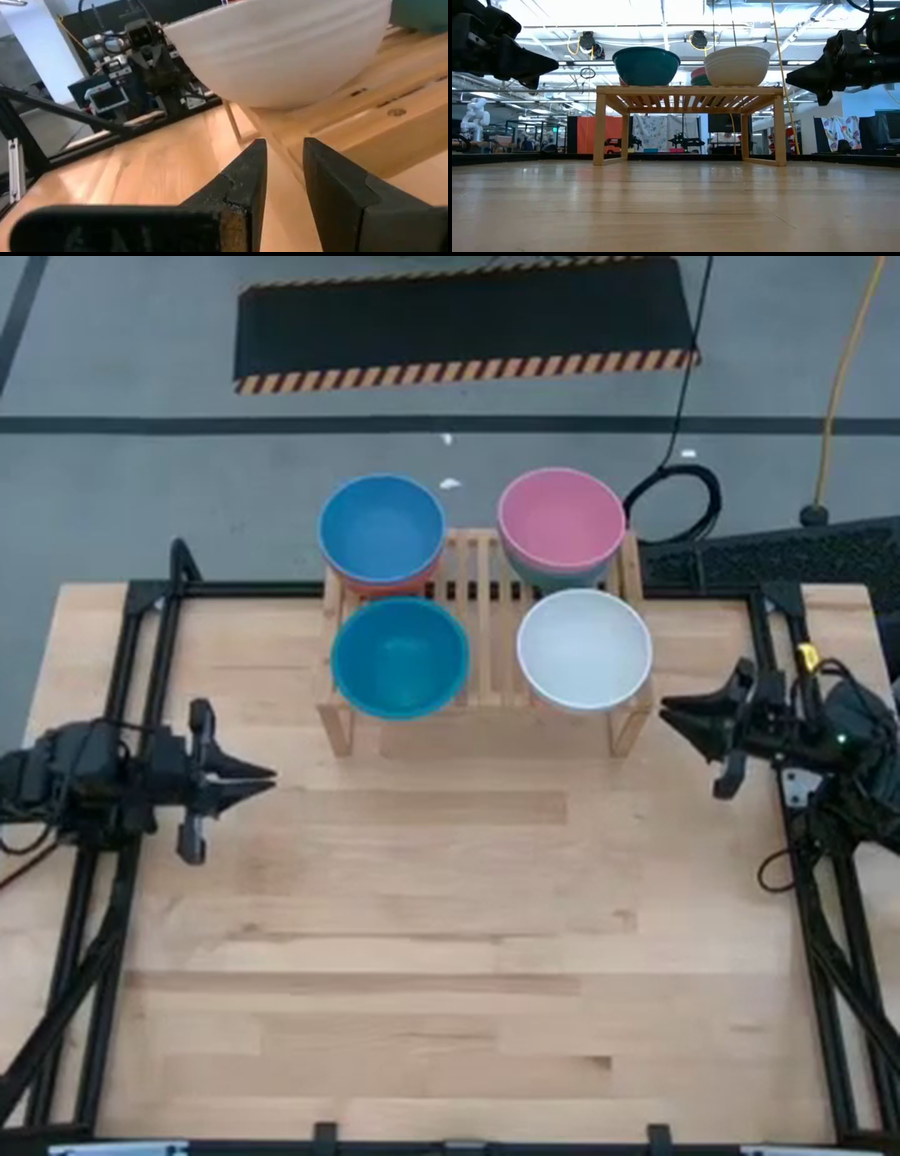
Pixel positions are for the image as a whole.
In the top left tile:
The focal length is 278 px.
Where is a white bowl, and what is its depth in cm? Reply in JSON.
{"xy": [281, 32], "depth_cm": 12.3}
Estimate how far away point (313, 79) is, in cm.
14.4
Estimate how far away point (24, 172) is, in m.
0.651
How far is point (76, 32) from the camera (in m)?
4.237
